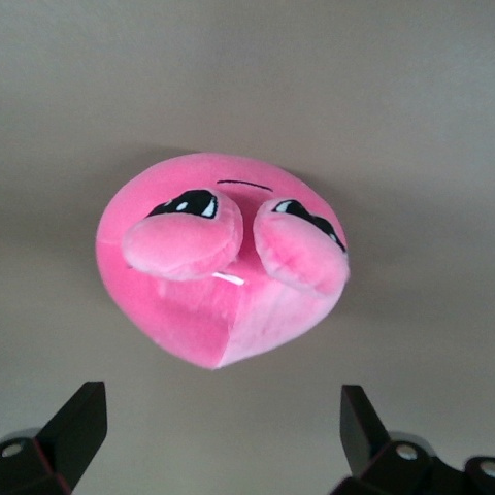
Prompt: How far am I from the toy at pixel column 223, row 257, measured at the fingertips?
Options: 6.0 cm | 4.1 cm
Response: 6.0 cm

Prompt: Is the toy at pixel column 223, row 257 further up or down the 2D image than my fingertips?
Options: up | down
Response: up

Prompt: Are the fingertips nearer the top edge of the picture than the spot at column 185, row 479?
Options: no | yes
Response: yes

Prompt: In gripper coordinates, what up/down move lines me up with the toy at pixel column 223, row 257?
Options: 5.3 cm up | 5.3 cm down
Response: 5.3 cm up

